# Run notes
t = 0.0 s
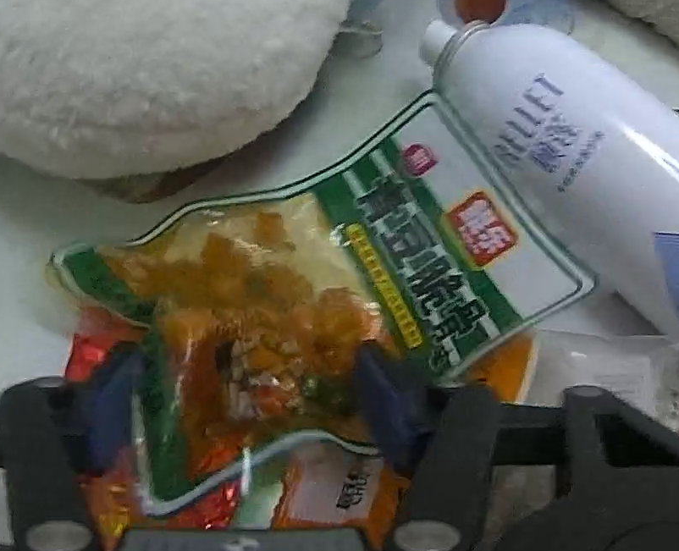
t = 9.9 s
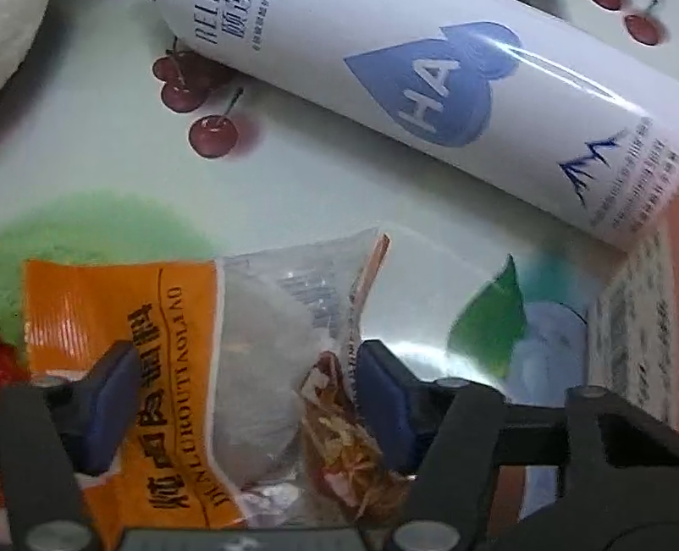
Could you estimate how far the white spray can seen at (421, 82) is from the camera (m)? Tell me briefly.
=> The camera is 0.177 m from the white spray can seen at (421, 82).
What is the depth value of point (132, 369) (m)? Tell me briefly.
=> Its depth is about 0.119 m.
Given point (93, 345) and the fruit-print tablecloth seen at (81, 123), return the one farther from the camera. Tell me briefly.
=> I think the fruit-print tablecloth seen at (81, 123).
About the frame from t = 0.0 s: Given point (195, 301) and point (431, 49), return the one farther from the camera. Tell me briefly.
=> Point (431, 49) is the more distant one.
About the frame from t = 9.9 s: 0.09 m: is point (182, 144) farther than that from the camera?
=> Yep
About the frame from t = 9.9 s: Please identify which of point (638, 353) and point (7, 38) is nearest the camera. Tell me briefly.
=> Closer: point (638, 353)
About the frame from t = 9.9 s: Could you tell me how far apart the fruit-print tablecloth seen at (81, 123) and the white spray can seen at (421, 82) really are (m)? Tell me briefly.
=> I'd say 0.127 m.
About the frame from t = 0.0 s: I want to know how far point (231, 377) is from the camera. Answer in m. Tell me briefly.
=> Looks like 0.131 m.
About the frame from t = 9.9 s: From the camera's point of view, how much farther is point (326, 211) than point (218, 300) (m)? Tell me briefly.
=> Approximately 0.064 m.
